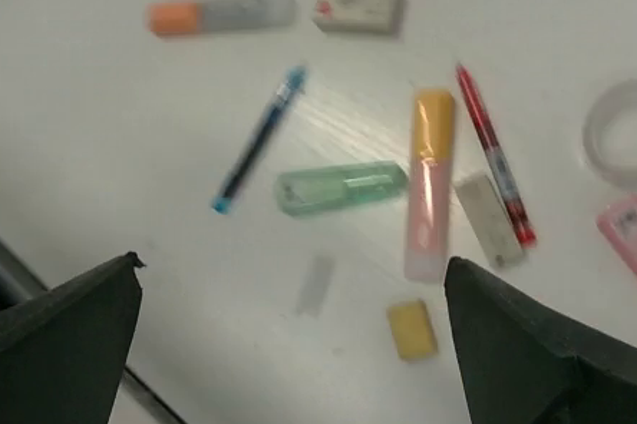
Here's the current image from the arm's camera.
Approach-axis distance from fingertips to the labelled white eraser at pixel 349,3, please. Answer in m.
0.257 m

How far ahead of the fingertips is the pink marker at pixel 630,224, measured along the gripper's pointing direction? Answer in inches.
4.0 in

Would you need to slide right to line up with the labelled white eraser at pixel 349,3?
yes

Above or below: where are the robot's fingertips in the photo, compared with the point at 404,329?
above

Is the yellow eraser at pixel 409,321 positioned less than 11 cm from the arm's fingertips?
no

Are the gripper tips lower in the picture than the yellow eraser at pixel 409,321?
no

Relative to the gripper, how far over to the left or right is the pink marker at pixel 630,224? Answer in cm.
17.5 cm right

